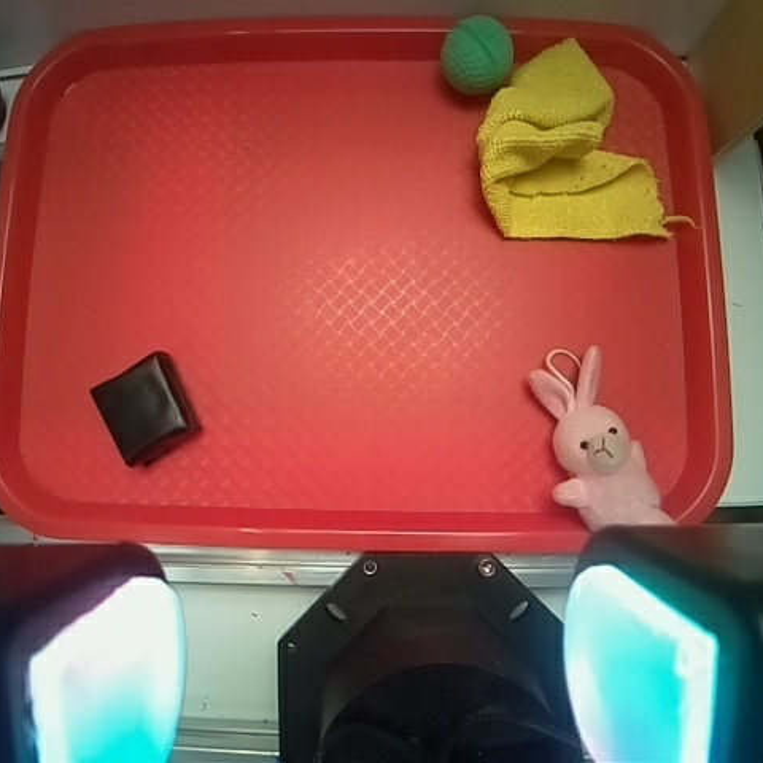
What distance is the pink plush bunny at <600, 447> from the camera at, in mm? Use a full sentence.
The pink plush bunny at <600, 447> appears at a camera distance of 267 mm.
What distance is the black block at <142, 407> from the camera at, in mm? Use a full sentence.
The black block at <142, 407> appears at a camera distance of 280 mm.
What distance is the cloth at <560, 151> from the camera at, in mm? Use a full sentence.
The cloth at <560, 151> appears at a camera distance of 278 mm.
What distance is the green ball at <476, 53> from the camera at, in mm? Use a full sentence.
The green ball at <476, 53> appears at a camera distance of 274 mm.
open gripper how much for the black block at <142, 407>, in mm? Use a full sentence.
For the black block at <142, 407>, the width is 46 mm.
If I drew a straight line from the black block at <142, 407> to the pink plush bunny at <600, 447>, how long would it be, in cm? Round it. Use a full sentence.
The 3D distance between the black block at <142, 407> and the pink plush bunny at <600, 447> comes to 24 cm.
